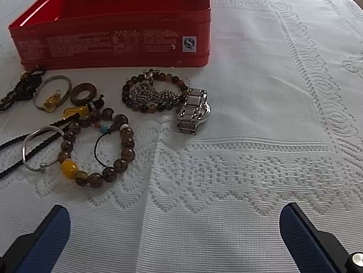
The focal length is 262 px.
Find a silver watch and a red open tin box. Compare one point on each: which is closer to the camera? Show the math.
Silver watch: at (194, 110), depth ≈ 22.8 cm
Red open tin box: at (115, 29), depth ≈ 25.9 cm
Depths: 22.8 < 25.9
Answer: silver watch
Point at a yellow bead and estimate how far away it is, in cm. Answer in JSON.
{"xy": [69, 168], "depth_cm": 19.5}
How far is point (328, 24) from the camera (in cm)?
37.4
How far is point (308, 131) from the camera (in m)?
0.22
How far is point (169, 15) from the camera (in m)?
0.24
